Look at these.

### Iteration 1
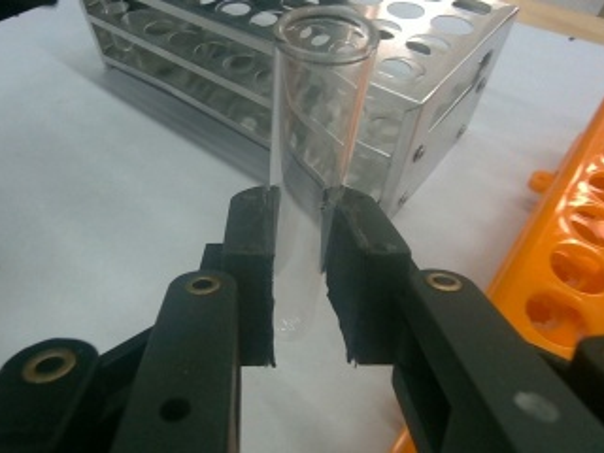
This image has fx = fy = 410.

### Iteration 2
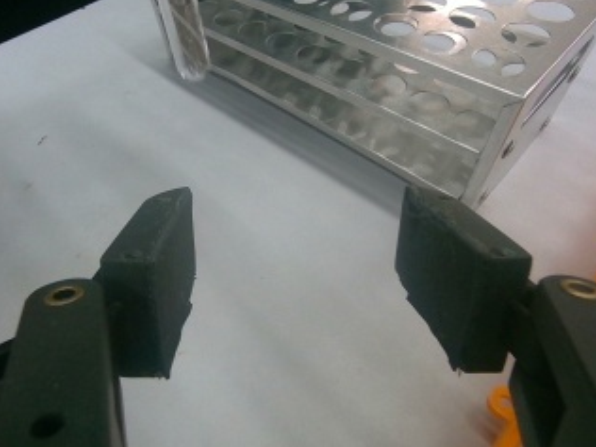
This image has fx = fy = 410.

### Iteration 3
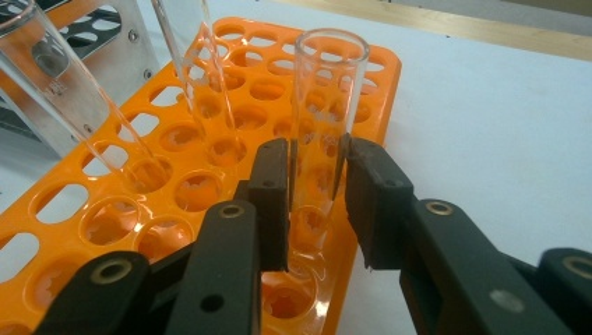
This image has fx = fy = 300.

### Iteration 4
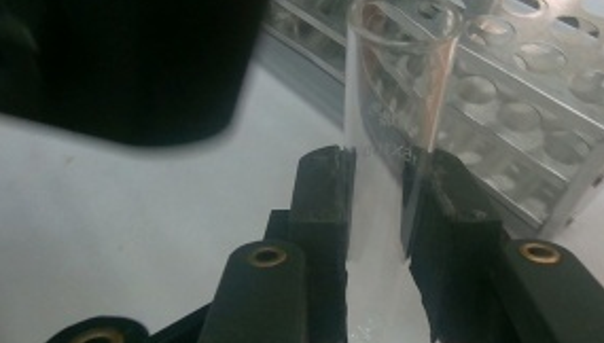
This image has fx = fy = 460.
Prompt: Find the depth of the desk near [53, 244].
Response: Maybe 22.4 cm.

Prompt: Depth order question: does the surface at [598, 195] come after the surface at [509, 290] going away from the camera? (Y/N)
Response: Y

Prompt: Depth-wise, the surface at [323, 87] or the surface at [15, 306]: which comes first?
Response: The closer one is the surface at [15, 306].

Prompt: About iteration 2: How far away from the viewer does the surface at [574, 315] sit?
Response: I'd say 6.6 cm.

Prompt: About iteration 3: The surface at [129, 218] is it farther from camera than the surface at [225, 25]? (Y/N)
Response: N

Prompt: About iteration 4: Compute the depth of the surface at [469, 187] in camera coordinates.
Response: The depth is 8.4 cm.

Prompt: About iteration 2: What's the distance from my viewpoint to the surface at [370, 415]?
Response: Looks like 15.6 cm.

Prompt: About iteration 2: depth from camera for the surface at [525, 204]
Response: The camera is 21.4 cm from the surface at [525, 204].

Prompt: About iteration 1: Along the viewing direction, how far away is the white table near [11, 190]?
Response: It's roughly 22.1 cm from the lens.

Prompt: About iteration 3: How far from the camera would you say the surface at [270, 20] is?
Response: 30.2 cm or so.

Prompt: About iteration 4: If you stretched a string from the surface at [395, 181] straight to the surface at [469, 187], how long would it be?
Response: That's roughly 1.4 cm.

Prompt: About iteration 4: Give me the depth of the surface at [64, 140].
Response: It's 26.5 cm away.

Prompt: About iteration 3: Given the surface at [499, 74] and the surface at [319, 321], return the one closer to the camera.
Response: That's the surface at [319, 321].

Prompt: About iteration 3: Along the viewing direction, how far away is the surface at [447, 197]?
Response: Looks like 17.8 cm.

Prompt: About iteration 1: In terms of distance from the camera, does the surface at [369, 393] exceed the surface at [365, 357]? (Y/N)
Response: Y

